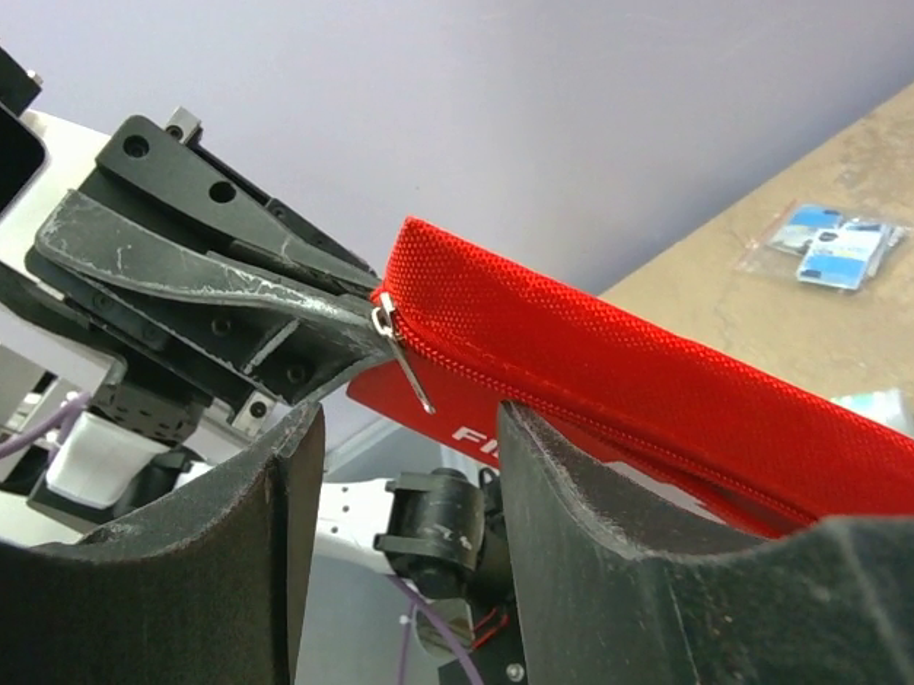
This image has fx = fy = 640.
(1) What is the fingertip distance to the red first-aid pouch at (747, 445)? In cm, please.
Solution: The gap is 7.7 cm.
